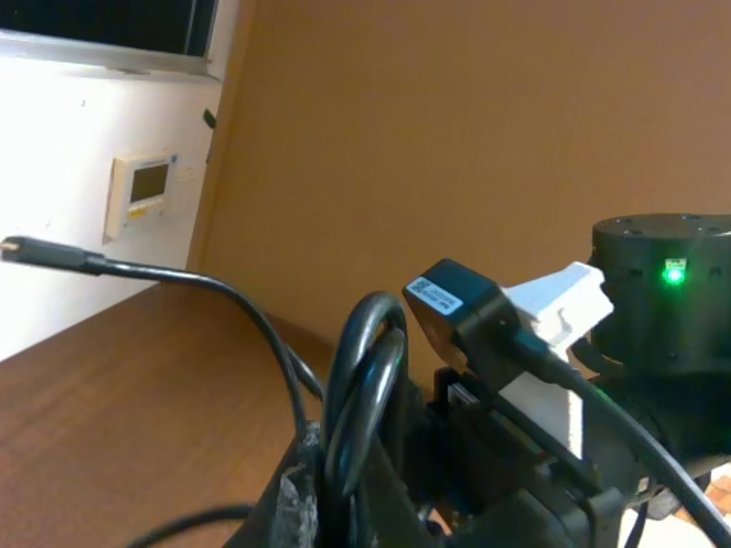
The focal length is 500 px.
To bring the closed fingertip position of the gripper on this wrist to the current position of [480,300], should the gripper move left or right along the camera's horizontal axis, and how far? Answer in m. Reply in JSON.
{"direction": "right", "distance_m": 0.044}

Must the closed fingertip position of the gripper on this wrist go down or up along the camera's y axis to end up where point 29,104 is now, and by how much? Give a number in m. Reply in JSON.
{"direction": "up", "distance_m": 0.218}

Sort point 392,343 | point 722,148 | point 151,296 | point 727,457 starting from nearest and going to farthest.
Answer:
1. point 392,343
2. point 727,457
3. point 722,148
4. point 151,296

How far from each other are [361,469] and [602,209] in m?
0.758

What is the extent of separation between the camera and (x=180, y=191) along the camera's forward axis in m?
0.853

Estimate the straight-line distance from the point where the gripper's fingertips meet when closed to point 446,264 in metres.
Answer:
0.119

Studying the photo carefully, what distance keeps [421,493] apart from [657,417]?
0.111 m

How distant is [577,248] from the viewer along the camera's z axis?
0.759 meters

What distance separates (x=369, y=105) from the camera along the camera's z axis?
31.45 inches

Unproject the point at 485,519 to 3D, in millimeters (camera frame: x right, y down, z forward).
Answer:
(40, 82, 164)

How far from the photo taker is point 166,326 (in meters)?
0.806

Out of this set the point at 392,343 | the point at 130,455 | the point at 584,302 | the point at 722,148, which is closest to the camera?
the point at 392,343

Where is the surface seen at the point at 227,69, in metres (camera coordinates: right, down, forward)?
(-0.240, -0.356, 0.849)

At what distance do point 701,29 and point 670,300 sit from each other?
62.7 cm

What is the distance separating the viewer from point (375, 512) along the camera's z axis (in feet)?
0.204

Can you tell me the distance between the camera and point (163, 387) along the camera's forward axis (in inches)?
26.99

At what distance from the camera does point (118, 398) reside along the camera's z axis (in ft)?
2.098

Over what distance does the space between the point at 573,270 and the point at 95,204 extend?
2.201ft

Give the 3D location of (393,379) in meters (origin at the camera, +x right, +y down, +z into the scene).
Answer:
(0.005, 0.019, 0.089)

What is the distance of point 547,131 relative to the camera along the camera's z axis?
73.2 cm

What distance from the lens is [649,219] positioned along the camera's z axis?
0.233 m

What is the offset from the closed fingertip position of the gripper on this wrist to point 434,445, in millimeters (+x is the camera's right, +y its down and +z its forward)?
(37, 46, 136)

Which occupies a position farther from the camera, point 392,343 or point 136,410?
point 136,410

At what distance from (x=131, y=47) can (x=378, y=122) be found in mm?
383

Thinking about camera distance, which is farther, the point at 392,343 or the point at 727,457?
the point at 727,457

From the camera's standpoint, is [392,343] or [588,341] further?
[588,341]

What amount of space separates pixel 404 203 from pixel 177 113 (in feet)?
1.271
